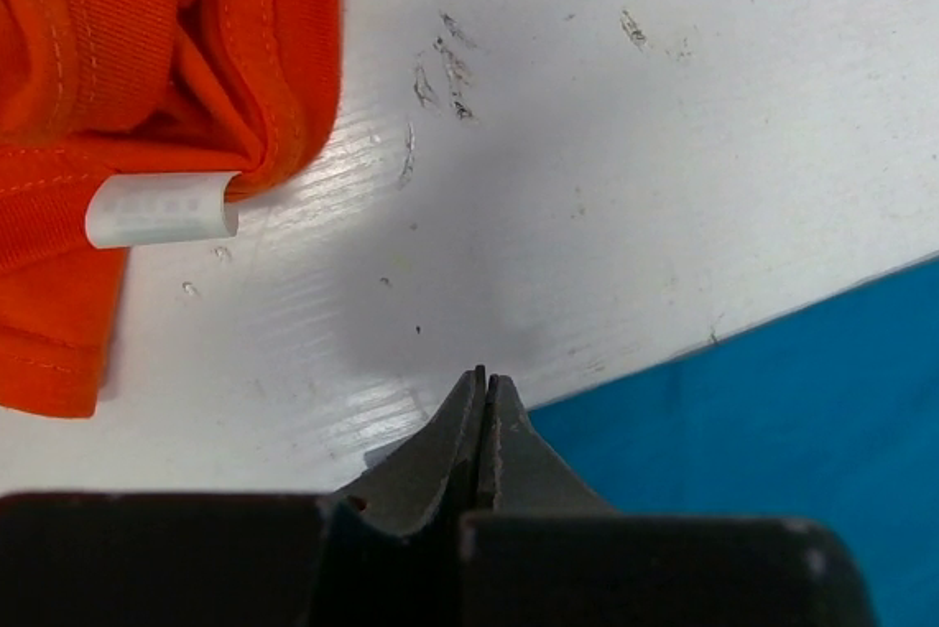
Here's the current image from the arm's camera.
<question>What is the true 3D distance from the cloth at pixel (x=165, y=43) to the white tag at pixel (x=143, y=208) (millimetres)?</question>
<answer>about 31 mm</answer>
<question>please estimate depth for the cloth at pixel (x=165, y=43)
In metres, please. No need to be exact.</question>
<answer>about 0.12 m</answer>
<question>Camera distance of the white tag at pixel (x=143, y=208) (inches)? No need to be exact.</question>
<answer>about 5 in</answer>
